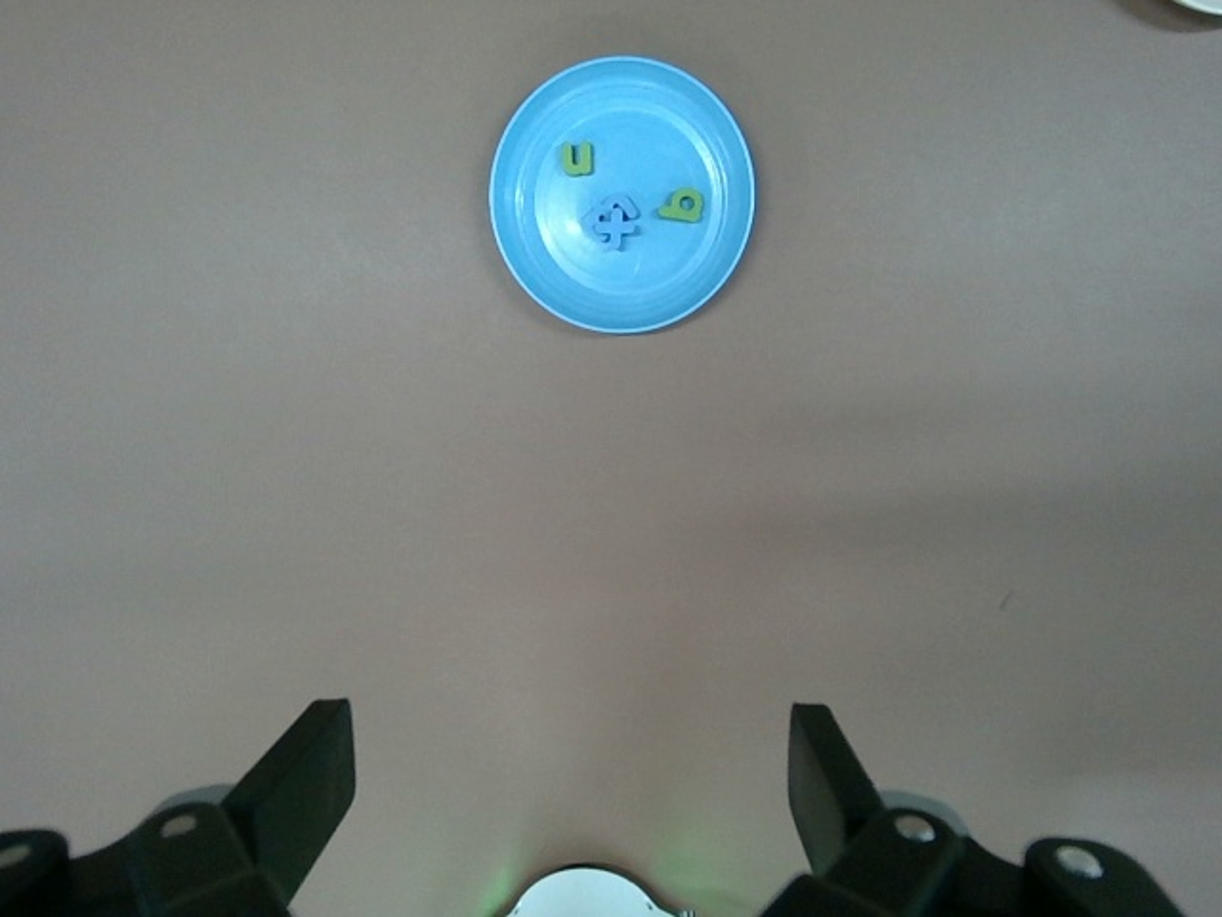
how wide would u say the blue plate is
Roughly is fine. Don't use digits.
One hundred ninety-eight millimetres
The blue plate is how far from the camera? Roughly is fine. Don't use digits.
Five hundred sixty-six millimetres
How far does the green N-shaped letter at (575, 157) lie from the point of view of this shot? Roughly is fine. Don't use digits.
Five hundred sixty-four millimetres
